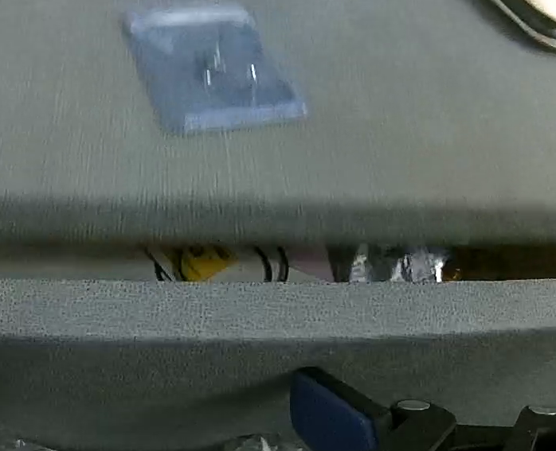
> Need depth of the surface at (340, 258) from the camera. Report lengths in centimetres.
About 15.3 centimetres.
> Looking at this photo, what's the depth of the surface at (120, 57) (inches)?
About 6.4 inches.
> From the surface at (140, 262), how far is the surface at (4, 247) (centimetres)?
About 3.3 centimetres.
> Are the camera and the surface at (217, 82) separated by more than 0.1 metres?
Yes.
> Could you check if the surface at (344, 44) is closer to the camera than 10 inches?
Yes.
